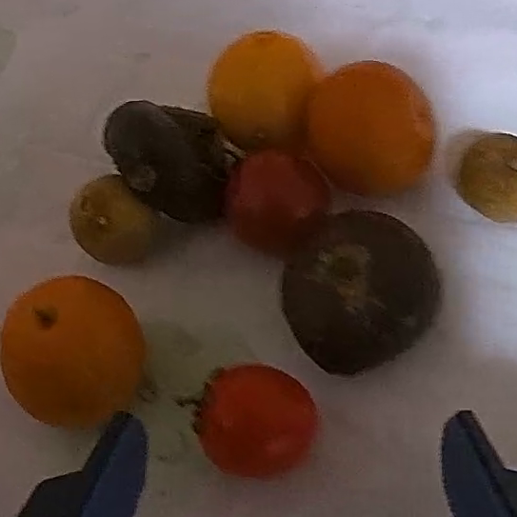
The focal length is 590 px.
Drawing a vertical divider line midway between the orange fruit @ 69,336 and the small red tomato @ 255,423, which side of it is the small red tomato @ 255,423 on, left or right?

right

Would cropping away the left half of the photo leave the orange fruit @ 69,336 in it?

no

